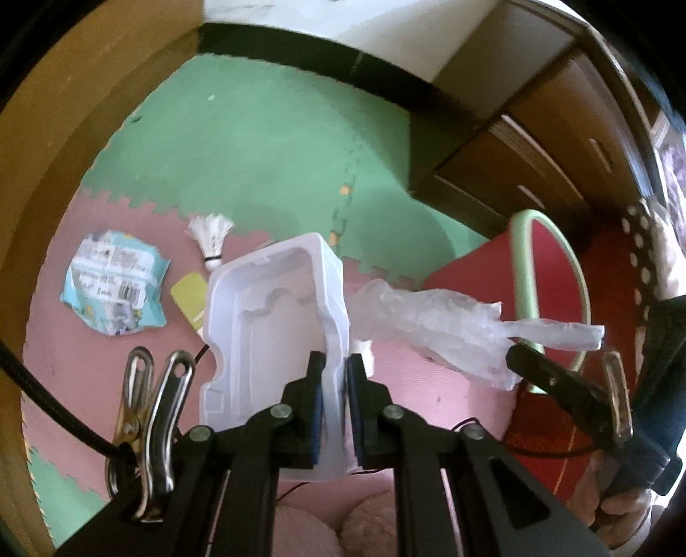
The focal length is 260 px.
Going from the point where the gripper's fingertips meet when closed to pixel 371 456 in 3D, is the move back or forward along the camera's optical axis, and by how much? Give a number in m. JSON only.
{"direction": "back", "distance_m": 0.064}

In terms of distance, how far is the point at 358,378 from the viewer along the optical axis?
4.08 inches

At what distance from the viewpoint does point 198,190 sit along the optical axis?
1.290 ft

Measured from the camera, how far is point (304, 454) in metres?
0.067

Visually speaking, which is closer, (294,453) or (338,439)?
(294,453)

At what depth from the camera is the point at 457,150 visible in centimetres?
37.1

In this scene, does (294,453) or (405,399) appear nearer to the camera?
(294,453)

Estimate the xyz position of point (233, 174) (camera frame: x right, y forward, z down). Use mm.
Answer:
(-182, 419, -216)

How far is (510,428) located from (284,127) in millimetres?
888

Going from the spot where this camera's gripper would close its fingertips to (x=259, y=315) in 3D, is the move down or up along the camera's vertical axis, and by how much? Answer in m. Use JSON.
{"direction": "up", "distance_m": 0.021}

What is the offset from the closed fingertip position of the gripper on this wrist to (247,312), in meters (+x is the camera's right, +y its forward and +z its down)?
(-0.052, 0.025, -0.023)

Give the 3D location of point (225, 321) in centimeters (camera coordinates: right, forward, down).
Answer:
(-6.6, 15.2, 1.7)

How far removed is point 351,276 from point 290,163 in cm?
24.7

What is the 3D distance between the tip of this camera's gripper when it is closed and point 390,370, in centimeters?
33.3

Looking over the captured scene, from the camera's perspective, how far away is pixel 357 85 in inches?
22.69

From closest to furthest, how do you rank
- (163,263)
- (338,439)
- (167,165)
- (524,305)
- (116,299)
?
1. (338,439)
2. (524,305)
3. (116,299)
4. (163,263)
5. (167,165)

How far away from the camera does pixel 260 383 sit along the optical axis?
0.140 metres

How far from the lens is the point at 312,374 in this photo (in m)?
0.104

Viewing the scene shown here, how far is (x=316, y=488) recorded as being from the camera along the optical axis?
349 mm

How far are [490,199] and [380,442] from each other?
545 mm

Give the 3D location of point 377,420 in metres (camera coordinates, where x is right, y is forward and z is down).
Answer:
(0.015, 0.079, 0.042)

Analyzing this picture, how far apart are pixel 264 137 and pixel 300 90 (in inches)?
8.52

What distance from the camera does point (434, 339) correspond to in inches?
6.33

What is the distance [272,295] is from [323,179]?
38.8cm

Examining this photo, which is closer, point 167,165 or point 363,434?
point 363,434

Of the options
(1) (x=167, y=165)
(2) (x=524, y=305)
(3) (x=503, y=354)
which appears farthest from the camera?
(1) (x=167, y=165)

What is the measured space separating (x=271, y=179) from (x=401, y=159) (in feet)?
1.044
